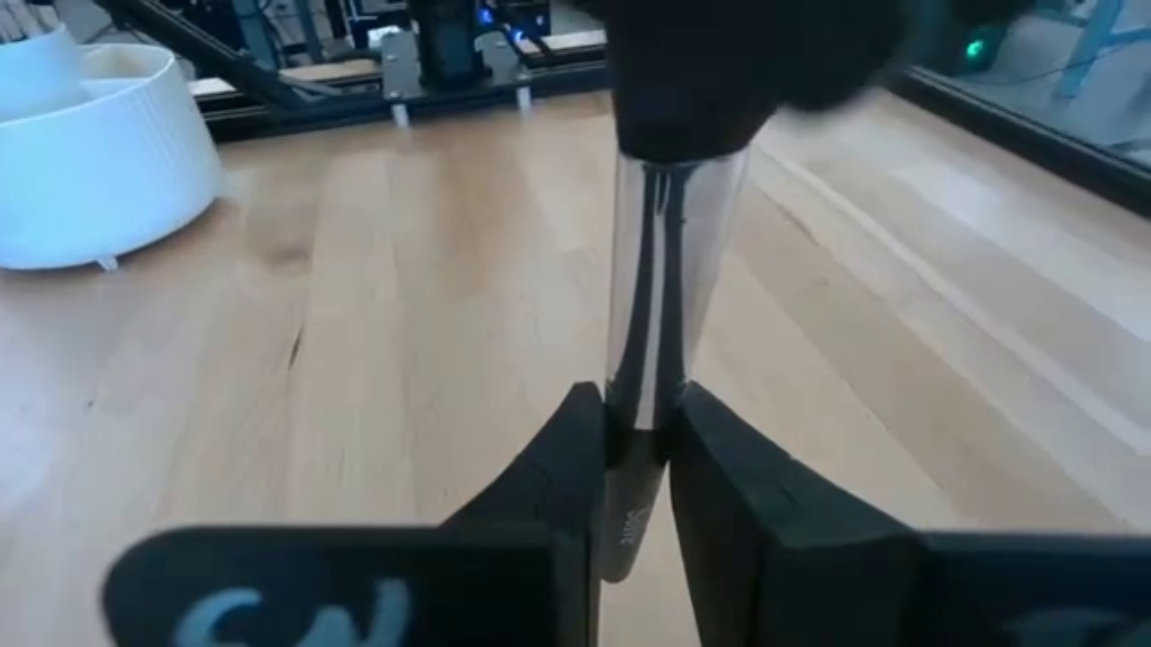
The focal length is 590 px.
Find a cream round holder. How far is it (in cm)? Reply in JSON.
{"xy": [110, 160], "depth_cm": 31.4}
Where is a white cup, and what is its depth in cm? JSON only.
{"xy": [42, 88], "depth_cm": 31.1}
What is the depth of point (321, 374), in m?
0.271
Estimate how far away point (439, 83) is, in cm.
51.0
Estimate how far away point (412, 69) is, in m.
0.539
